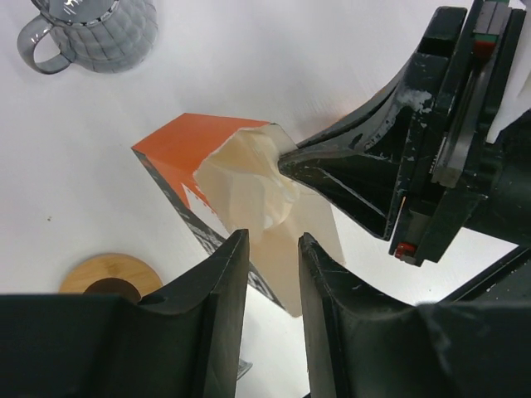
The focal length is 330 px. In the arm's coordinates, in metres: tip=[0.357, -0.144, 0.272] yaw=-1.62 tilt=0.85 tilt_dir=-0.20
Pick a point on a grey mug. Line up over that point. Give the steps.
Grey mug: pixel (94, 25)
Spot straight below the gripper: (258, 226)
Gap right in the image ≈ -0.130 m
Gap up in the image ≈ 0.166 m
Image right, in the arm's axes = (cos(yaw), sin(yaw)) = (cos(-1.62), sin(-1.62)) = (-0.049, -0.999)
Image up, in the arm's axes = (-sin(yaw), cos(yaw)) = (0.999, -0.049)
Move = gap right * image right + gap up * image up = -0.130 * (-0.049, -0.999) + 0.166 * (0.999, -0.049) = (0.172, 0.122) m
Goal = tip + move = (0.357, -0.144) + (0.172, 0.122) = (0.529, -0.022) m
Length of the move = sqrt(0.172^2 + 0.122^2) = 0.211 m
Lined up to begin with (within 0.02 m)? 0.211 >= 0.02, so no
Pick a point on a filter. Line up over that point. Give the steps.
Filter: pixel (250, 186)
Spot straight below the gripper: (258, 226)
Gap right in the image ≈ -0.005 m
Gap up in the image ≈ 0.025 m
Image right, in the arm's axes = (cos(yaw), sin(yaw)) = (cos(-1.62), sin(-1.62)) = (-0.049, -0.999)
Image up, in the arm's axes = (-sin(yaw), cos(yaw)) = (0.999, -0.049)
Move = gap right * image right + gap up * image up = -0.005 * (-0.049, -0.999) + 0.025 * (0.999, -0.049) = (0.025, 0.004) m
Goal = tip + move = (0.357, -0.144) + (0.025, 0.004) = (0.382, -0.140) m
Length of the move = sqrt(0.025^2 + 0.004^2) = 0.025 m
Lined up to begin with (within 0.02 m)? 0.025 >= 0.02, so no
